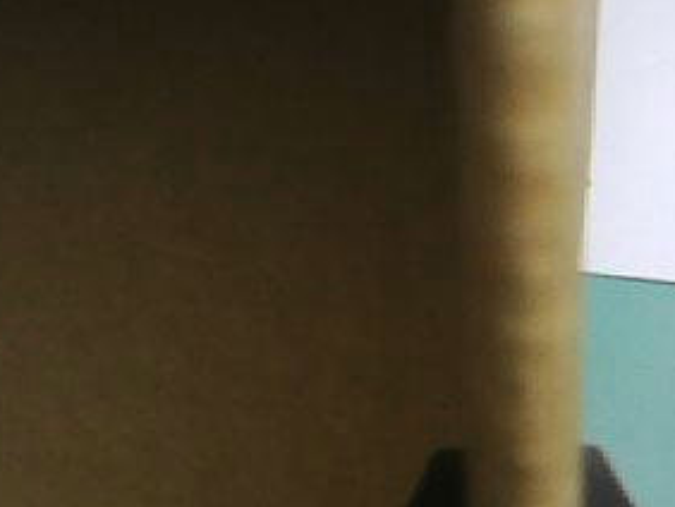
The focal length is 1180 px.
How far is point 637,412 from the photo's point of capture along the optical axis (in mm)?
536

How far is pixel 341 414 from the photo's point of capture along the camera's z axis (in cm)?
17.4

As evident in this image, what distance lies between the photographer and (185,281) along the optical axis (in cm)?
17.7

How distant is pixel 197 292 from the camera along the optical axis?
17.7 centimetres

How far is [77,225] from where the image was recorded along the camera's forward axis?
0.180 m

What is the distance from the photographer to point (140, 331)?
7.11 inches

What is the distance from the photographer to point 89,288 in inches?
7.14

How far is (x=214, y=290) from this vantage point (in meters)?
0.176
